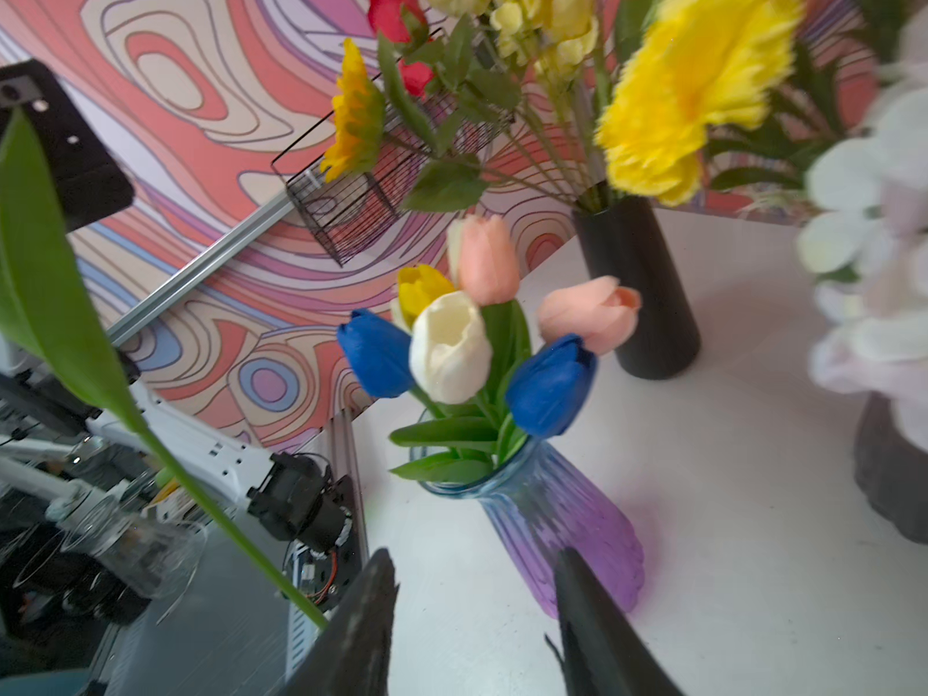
Which way is the purple vase at pixel (561, 506), left or right of the gripper jaws?
a. right
b. left
-> a. right
How far forward along the approach axis does the purple vase at pixel (561, 506) sit relative to the gripper's fingertips?
a. 9.5 centimetres
b. 14.3 centimetres
-> b. 14.3 centimetres
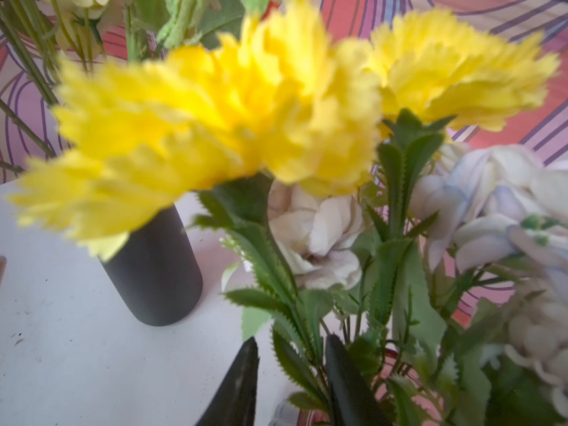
Which way is the yellow marigolds at pixel (219, 121), left or right of the gripper jaws?
a. left
b. right
-> a. left
